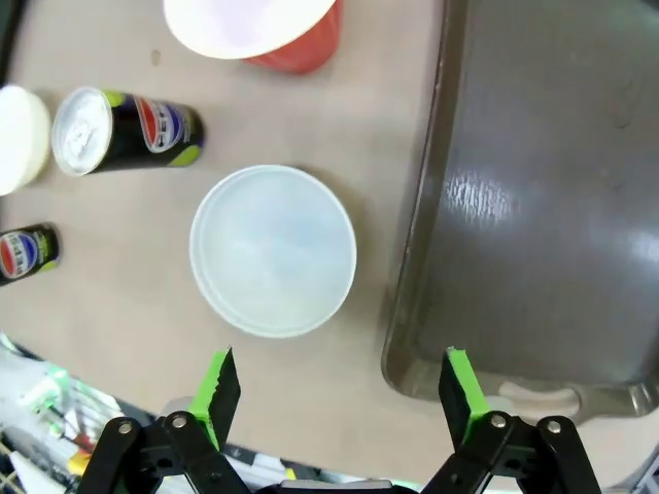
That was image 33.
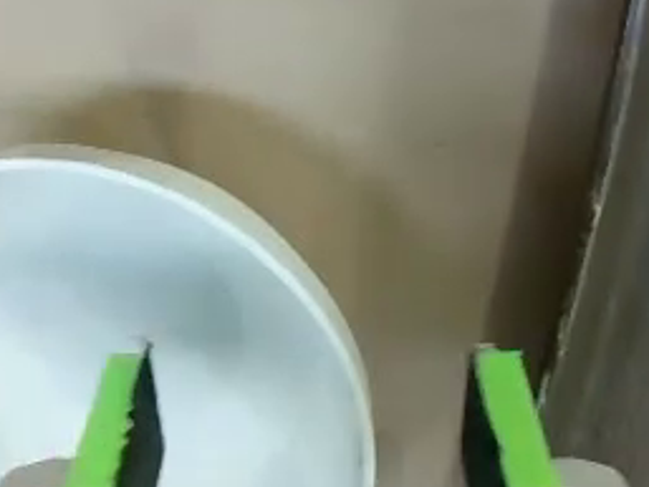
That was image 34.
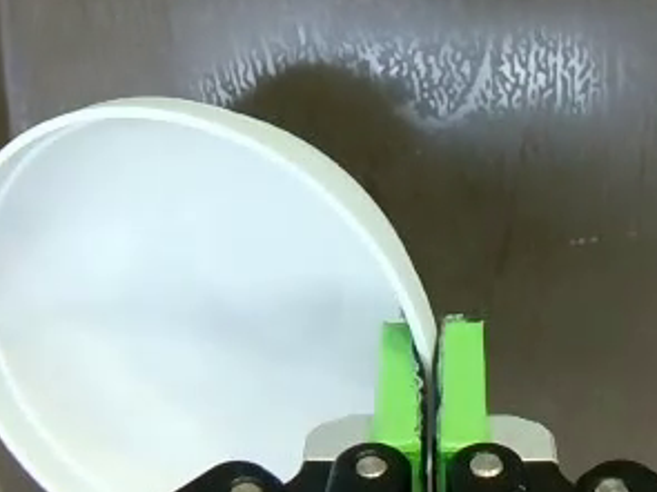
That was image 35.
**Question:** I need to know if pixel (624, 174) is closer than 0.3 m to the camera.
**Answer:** Yes

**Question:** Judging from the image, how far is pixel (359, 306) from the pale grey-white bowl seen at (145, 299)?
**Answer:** 0.05 m

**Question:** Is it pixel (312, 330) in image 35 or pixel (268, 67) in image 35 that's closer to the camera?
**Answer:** Pixel (312, 330) in image 35

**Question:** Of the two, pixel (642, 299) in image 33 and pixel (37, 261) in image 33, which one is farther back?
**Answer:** Pixel (37, 261) in image 33

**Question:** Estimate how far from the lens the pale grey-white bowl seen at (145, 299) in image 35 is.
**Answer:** 0.17 m

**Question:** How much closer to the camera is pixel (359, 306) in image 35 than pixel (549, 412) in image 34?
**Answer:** 0.04 m

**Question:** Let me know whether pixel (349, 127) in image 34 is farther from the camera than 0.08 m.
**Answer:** Yes

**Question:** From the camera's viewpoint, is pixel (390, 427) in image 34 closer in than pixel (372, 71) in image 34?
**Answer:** No

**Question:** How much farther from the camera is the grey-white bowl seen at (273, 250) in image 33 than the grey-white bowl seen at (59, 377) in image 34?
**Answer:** 0.08 m

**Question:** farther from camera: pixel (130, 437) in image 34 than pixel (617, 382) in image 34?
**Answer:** No

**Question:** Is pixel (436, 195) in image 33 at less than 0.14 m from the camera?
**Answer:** No

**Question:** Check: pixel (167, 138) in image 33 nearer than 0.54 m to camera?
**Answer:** Yes

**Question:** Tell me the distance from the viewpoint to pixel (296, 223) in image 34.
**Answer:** 0.19 m

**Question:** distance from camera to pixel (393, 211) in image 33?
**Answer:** 0.26 m

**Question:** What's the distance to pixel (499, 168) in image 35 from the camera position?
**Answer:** 0.22 m

